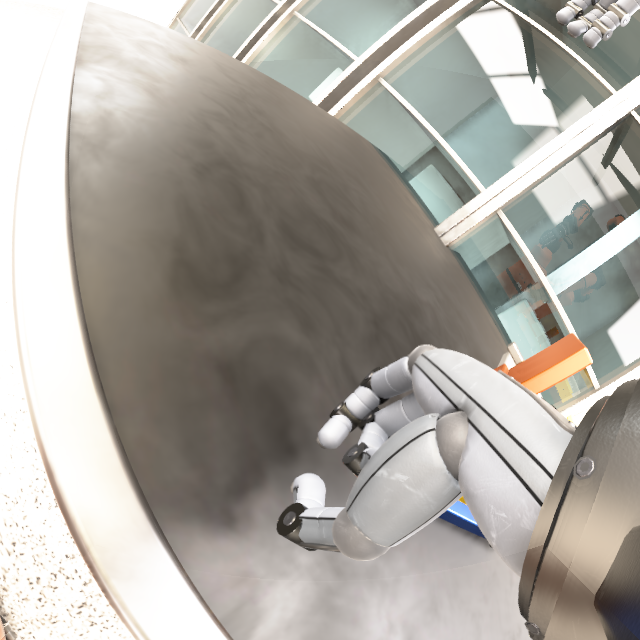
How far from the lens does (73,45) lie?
0.530 feet

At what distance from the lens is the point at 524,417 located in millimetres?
60

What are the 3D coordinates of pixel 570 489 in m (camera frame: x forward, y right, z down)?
(0.035, 0.037, 0.025)

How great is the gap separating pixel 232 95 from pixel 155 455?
42.5cm

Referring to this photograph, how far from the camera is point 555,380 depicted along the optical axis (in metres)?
0.23

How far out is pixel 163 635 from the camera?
0.06 metres

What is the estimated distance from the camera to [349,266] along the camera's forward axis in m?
0.30

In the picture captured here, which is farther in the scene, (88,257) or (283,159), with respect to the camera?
(283,159)

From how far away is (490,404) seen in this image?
0.227 ft

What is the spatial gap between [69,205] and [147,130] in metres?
0.12

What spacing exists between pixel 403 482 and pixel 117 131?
253 mm

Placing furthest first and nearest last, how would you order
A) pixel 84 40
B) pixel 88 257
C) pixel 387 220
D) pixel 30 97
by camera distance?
pixel 30 97 > pixel 387 220 > pixel 84 40 > pixel 88 257

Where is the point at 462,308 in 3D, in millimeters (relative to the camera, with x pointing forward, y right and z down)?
(561, 257, -21)

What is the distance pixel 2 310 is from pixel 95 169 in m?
0.92

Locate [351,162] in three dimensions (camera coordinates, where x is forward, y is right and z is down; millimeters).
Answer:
(562, 58, -289)

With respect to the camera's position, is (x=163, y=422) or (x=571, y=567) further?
(x=163, y=422)

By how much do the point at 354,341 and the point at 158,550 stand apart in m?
0.19

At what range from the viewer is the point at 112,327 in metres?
0.12

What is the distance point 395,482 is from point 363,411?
0.08m

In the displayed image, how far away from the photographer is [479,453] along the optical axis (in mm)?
61

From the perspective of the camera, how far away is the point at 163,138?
8.11 inches

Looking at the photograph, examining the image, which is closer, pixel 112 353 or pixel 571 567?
pixel 571 567

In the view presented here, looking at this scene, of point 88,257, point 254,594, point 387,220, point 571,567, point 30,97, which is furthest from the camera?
point 30,97
